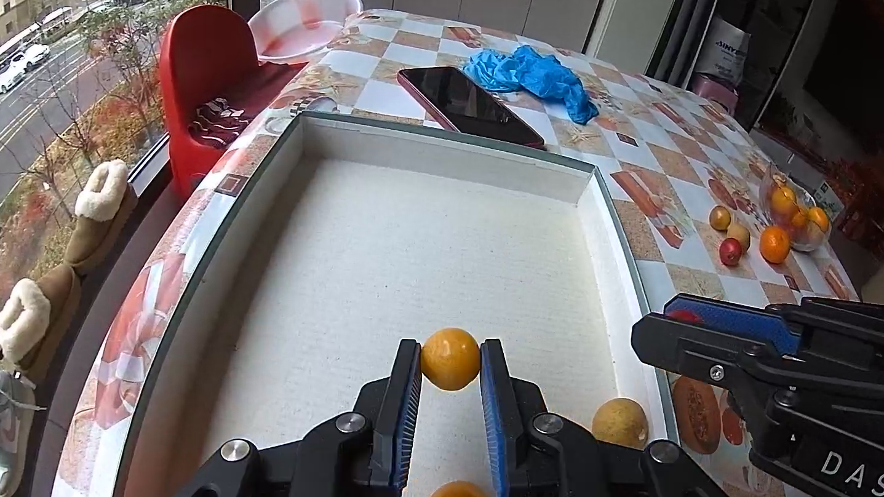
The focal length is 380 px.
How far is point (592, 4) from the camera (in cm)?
130.2
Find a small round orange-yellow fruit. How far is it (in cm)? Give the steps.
Pixel: (451, 359)
Edges: (450, 327), (450, 390)
Size in the image = 390 − 327 = 63 px
True size ≈ 2.0 cm
Depth = focal length × true size / size in the image = 380 × 2.0 / 63 = 12.1 cm
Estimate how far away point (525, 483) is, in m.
0.066
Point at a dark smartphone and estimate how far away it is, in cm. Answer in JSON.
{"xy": [469, 107], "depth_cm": 33.2}
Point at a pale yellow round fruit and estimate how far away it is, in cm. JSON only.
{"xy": [620, 424], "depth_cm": 14.1}
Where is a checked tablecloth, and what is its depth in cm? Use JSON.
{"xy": [663, 141], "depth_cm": 41.0}
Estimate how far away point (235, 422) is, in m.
0.128
